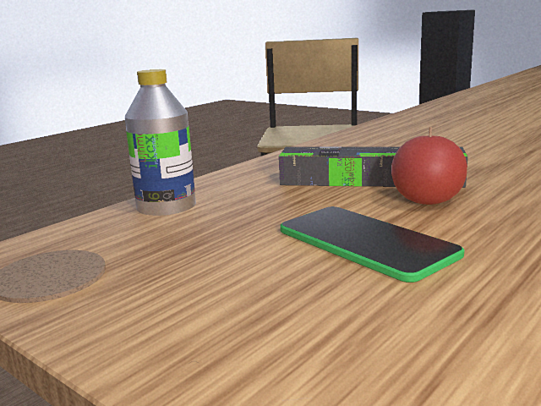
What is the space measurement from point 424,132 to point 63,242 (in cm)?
61.9

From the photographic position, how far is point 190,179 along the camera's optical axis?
617 millimetres

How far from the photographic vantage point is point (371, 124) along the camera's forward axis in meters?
1.018

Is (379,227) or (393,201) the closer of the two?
(379,227)

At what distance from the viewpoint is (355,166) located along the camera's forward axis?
663mm

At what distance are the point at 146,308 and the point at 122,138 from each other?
4.687 meters

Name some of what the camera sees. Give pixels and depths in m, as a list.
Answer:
- coaster [50, 276]: 0.465 m

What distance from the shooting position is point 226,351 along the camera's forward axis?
1.169ft

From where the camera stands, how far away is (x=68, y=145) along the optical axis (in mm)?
4738

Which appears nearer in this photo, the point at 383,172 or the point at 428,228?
the point at 428,228

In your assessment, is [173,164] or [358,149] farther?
[358,149]

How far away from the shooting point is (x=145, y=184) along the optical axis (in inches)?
23.52

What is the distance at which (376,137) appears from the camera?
3.010 ft

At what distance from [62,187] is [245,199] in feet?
10.371

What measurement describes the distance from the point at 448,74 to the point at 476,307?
3176 millimetres

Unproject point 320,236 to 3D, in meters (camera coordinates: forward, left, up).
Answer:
(0.508, -0.045, -0.030)

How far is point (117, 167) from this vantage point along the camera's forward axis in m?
3.956

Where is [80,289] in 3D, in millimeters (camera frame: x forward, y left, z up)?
(446, 150, -68)
